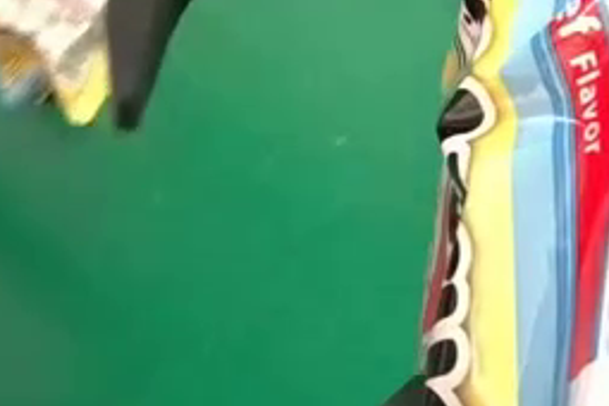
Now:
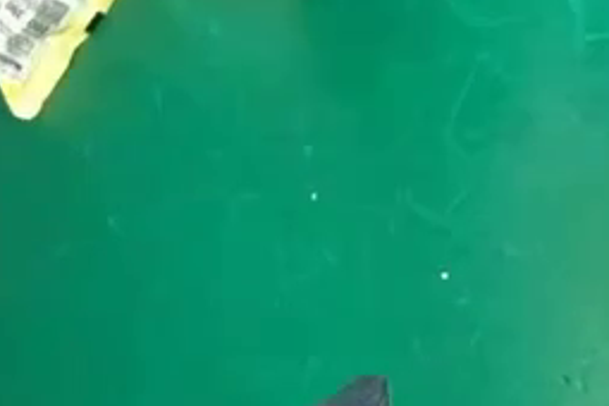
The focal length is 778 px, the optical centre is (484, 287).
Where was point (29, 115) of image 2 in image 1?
[85, 121]
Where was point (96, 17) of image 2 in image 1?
hidden
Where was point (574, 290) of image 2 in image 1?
hidden
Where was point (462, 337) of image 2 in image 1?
hidden
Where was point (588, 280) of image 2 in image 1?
hidden
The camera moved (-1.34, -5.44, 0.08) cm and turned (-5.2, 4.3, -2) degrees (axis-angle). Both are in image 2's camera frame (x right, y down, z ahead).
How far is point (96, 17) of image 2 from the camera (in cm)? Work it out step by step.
Match in image 1: hidden, so can't triangulate
Depth by eye ≈ 45.8 cm
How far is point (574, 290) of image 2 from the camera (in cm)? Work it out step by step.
Match in image 1: hidden, so can't triangulate
Depth by eye ≈ 29.3 cm
